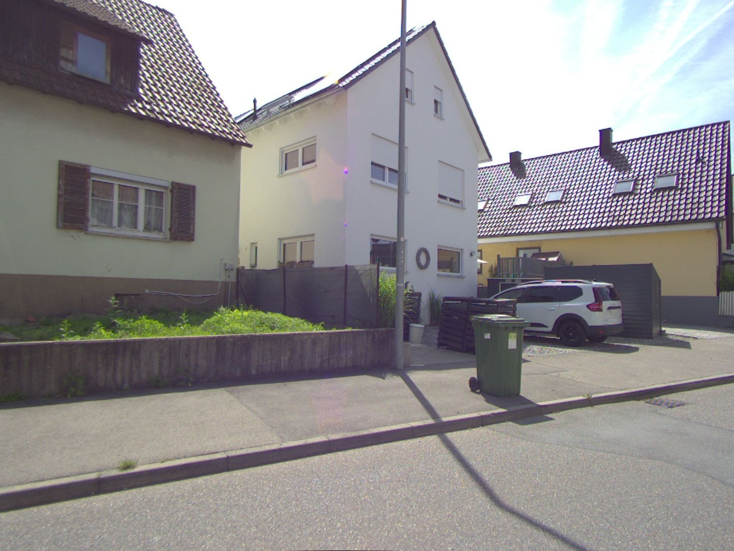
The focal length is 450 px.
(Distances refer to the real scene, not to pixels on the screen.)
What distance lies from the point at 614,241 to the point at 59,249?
2006cm

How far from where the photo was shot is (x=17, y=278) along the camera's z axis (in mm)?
8278

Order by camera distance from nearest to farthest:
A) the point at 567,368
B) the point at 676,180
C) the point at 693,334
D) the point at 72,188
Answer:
the point at 567,368 < the point at 72,188 < the point at 693,334 < the point at 676,180

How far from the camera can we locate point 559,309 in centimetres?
1214

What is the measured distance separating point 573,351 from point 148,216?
10.3 metres

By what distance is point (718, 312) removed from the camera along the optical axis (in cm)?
1760

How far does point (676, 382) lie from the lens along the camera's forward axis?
7580 mm

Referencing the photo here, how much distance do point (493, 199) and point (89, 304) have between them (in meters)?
20.4

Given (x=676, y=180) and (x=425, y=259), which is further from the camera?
(x=676, y=180)

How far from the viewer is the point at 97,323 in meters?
7.54

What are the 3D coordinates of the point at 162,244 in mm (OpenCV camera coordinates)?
(-4819, -686, 10368)

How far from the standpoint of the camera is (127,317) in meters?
8.45

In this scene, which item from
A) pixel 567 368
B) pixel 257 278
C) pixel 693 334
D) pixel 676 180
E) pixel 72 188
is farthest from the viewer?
pixel 676 180

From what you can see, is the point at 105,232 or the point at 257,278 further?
the point at 257,278

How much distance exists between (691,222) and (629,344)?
886 centimetres

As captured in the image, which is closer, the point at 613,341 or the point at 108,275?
the point at 108,275

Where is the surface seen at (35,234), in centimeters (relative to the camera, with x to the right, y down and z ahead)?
(-650, -78, 852)

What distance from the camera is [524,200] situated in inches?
910

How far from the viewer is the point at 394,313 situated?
8.15 meters

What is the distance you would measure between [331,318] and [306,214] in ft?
17.2

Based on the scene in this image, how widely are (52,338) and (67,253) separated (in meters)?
2.88

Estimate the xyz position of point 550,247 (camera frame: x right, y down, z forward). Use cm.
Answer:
(848, -125, 2149)

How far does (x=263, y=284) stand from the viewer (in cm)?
1096
